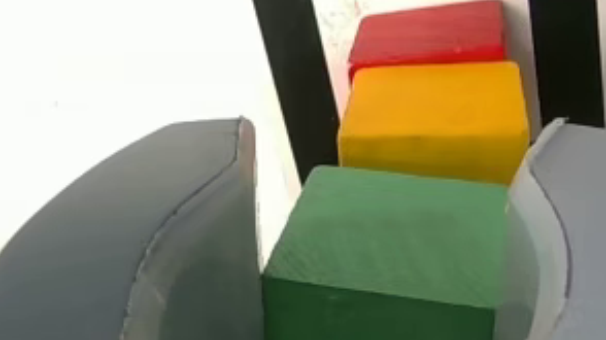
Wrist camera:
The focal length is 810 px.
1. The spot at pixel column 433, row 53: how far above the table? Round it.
around 4 cm
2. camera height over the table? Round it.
around 24 cm
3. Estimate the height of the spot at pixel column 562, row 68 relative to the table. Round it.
around 0 cm
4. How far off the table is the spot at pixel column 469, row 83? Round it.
around 6 cm
